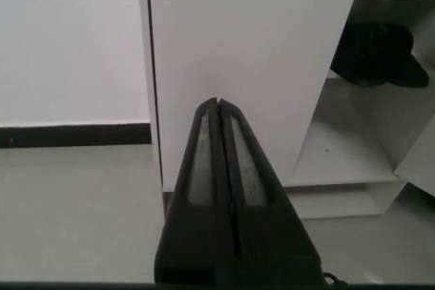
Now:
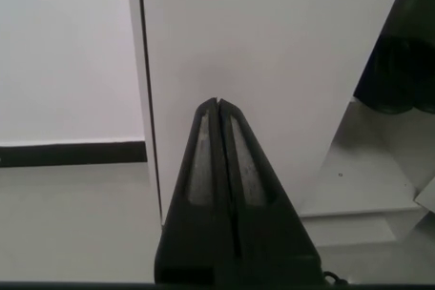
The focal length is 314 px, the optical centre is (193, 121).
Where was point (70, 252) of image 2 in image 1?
[77, 222]
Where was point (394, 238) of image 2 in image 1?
[377, 210]
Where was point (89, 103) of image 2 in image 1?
[95, 85]
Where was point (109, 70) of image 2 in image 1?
[114, 53]
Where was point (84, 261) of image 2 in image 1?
[91, 231]
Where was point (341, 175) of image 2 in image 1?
[327, 150]
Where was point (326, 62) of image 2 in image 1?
[306, 34]
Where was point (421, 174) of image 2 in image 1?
[399, 147]
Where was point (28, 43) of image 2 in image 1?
[41, 28]
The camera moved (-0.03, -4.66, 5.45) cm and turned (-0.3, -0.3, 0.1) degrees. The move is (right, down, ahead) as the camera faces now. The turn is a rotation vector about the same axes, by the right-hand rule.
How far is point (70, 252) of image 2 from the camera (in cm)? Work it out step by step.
In image 1: (77, 222)
Lens distortion: small
Without the rotation = (77, 222) rotated by (0.3, 0.3, -0.1) degrees = (79, 220)
Parallax in y = 220 − 252 = -32 px
Pixels from centre = 220 − 121 = 99 px
Depth = (focal length × move down − pixels from centre × move ahead) ÷ parallax = (314 × (-4.66) − 99 × 5.45) ÷ (-32) = (-1463.24 − 539.55) ÷ (-32) = -2002.79 ÷ (-32) = 62.6 cm
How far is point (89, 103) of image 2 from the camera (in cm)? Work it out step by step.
In image 1: (95, 85)
Lens distortion: small
Without the rotation = (95, 85) rotated by (0.3, 0.3, -0.1) degrees = (97, 84)
Parallax in y = 84 − 103 = -19 px
Pixels from centre = 84 − 121 = -37 px
Depth = (focal length × move down − pixels from centre × move ahead) ÷ parallax = (314 × (-4.66) − (-37) × 5.45) ÷ (-19) = (-1463.24 − (-201.65)) ÷ (-19) = -1261.59 ÷ (-19) = 66.4 cm
